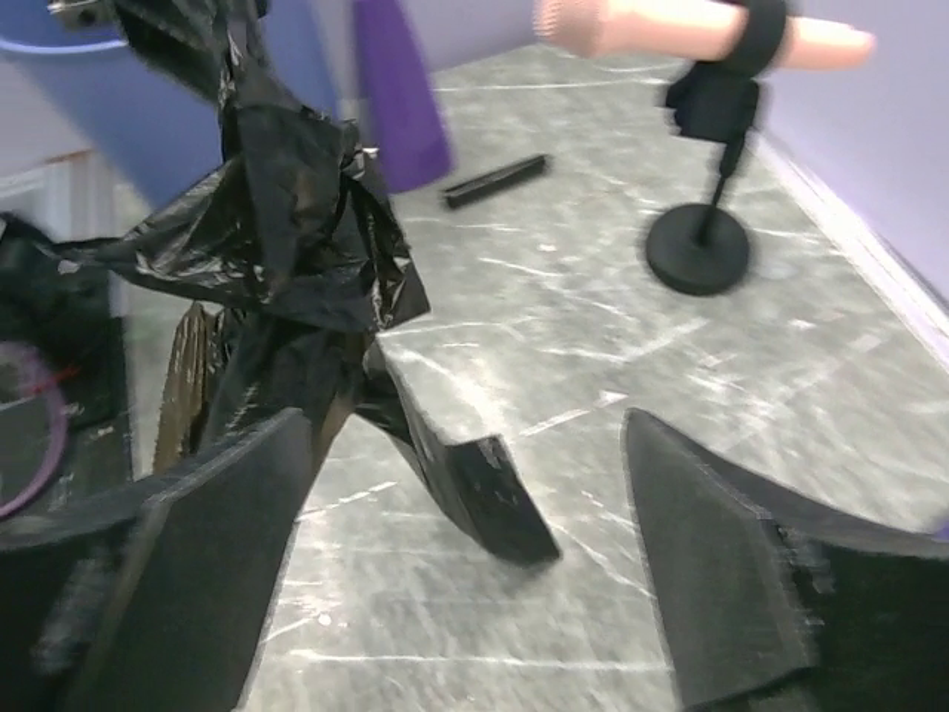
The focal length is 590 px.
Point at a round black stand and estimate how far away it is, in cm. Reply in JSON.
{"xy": [700, 263], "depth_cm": 56.6}
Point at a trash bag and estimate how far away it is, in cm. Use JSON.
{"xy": [288, 238], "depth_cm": 16.7}
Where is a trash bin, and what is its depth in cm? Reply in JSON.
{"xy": [156, 132], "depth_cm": 43.2}
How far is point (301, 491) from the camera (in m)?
0.14
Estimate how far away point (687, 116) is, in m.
0.42
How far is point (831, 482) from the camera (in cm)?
46.9
